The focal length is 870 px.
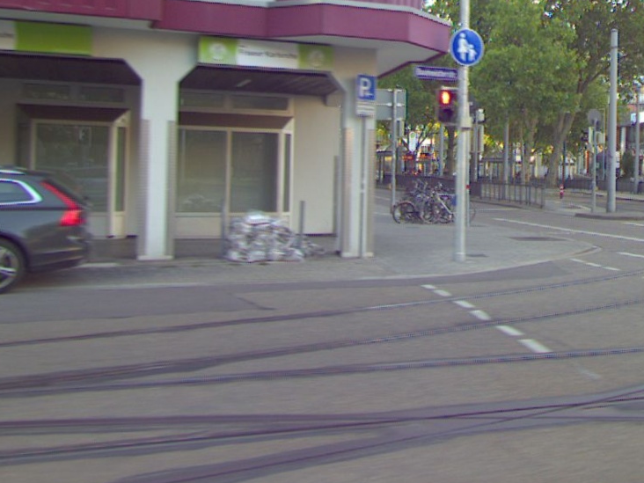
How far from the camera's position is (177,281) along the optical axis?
11270mm

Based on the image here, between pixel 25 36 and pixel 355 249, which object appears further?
pixel 355 249

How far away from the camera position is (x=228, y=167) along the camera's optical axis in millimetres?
18986

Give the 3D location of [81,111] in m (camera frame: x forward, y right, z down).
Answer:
(17.00, -4.43, -2.39)

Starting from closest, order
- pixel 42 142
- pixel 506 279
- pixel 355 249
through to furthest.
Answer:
pixel 506 279 < pixel 355 249 < pixel 42 142

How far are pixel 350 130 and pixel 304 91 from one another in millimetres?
4056

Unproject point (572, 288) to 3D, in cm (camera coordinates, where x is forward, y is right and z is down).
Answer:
(1040, 307, 56)

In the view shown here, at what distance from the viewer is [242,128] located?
1903 centimetres

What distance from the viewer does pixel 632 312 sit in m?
8.66

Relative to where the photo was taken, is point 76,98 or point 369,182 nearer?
point 369,182

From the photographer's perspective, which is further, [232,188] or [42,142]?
[232,188]

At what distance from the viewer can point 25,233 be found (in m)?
11.1

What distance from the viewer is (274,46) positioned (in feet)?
45.7

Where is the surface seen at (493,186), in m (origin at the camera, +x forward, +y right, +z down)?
(40.59, 8.18, -2.49)

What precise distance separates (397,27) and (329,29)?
107 centimetres

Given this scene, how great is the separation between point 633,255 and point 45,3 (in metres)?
9.76

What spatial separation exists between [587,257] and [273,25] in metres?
6.21

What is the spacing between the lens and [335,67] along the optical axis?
1441 centimetres

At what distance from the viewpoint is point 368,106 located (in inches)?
573

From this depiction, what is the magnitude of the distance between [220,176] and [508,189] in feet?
74.6

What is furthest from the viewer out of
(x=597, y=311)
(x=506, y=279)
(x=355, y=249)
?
(x=355, y=249)

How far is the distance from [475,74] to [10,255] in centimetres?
2996

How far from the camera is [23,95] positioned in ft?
55.5
